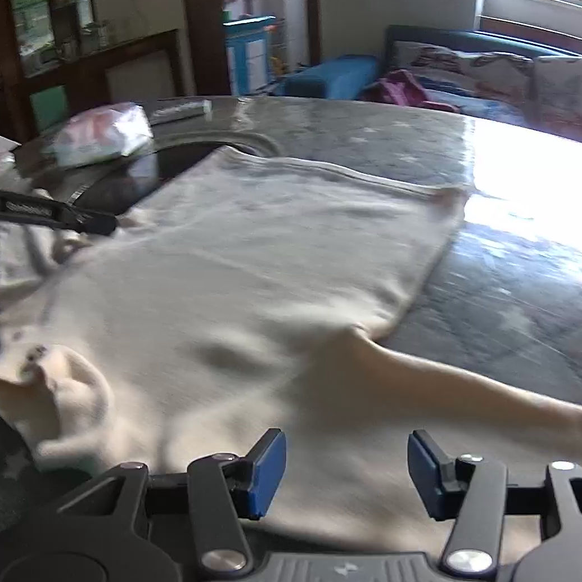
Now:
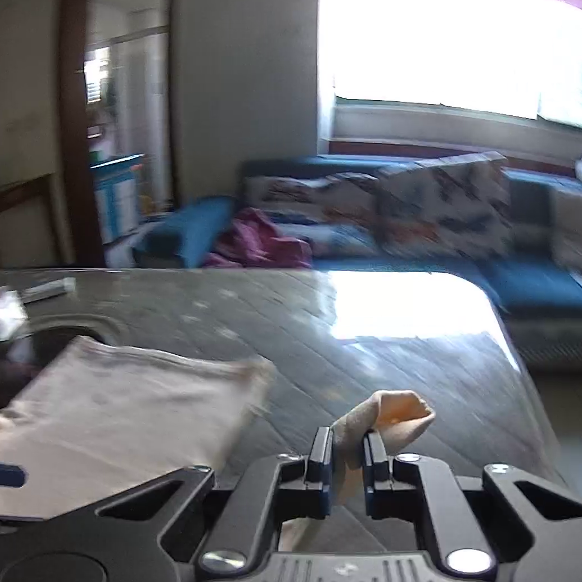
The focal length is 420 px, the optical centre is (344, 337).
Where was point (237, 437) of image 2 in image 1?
[435, 265]
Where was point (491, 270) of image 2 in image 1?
out of view
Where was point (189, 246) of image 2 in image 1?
[333, 95]
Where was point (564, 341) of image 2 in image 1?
out of view
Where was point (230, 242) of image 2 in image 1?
[374, 100]
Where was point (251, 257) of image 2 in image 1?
hidden
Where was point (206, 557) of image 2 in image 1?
on the gripper
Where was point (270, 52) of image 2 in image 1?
out of view
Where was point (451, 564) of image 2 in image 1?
on the gripper
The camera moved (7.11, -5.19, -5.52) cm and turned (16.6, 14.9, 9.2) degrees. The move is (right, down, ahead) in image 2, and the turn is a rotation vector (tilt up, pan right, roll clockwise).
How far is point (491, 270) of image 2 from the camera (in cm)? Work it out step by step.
Same point in image 1: out of view, so can't triangulate
Depth ≈ 154.0 cm
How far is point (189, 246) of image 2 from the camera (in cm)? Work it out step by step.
Same point in image 1: (333, 95)
Lens distortion: too large to triangulate
Depth ≈ 131.9 cm
